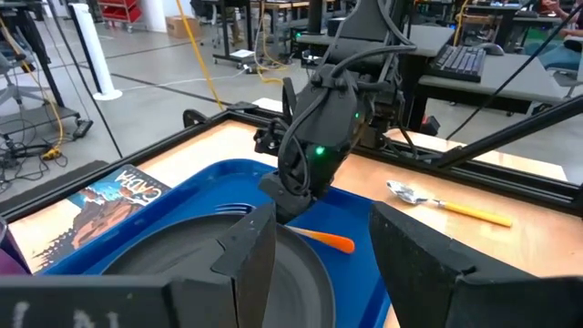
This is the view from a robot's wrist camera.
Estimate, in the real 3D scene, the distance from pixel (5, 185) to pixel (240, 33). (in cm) 429.6 cm
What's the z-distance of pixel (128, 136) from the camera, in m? 2.671 m
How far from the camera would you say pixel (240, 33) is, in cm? 532.5 cm
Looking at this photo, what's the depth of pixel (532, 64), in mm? 1081 mm
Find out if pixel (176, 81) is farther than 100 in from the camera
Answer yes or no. yes
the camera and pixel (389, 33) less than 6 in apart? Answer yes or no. no
